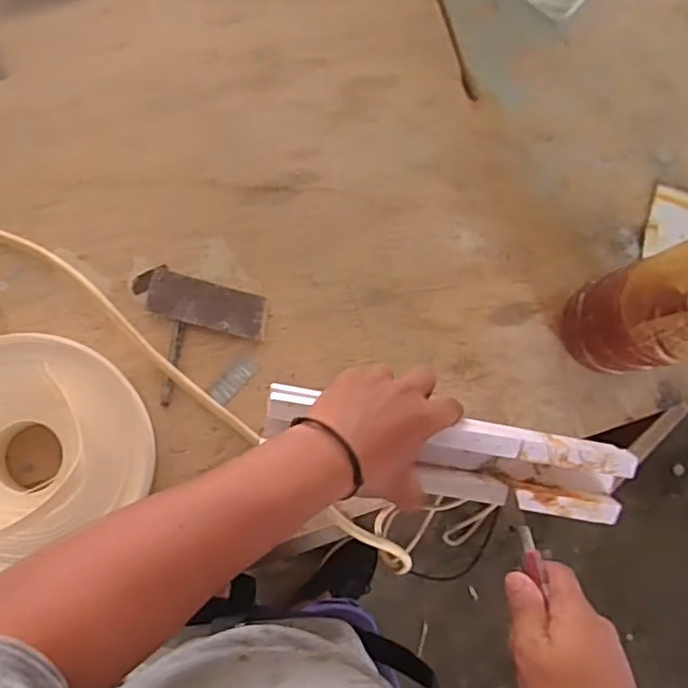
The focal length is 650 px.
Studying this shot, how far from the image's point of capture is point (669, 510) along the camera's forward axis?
5.125 feet

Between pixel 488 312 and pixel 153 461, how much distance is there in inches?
12.48

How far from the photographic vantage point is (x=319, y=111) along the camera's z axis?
0.588m

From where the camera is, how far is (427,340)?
0.574 meters

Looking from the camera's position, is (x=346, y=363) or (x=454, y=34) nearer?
(x=346, y=363)

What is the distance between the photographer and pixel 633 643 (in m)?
1.546

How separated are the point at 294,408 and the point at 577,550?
3.947 ft

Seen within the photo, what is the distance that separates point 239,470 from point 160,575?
0.247 feet

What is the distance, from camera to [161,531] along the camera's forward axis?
32.3 centimetres

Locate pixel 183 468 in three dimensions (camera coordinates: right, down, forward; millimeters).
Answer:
(-134, 103, 513)

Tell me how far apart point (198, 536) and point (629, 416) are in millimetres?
433

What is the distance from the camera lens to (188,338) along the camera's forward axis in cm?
52.5

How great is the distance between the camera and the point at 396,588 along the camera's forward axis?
1354 mm

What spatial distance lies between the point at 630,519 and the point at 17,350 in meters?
1.458

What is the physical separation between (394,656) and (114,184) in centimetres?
48.5

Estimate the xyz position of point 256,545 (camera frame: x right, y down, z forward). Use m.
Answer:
(-0.053, 0.117, 0.365)

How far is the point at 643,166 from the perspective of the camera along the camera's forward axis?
0.654 m

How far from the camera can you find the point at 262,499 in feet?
1.201

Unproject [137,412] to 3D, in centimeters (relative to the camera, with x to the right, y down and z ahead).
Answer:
(-15.7, 5.3, 46.8)
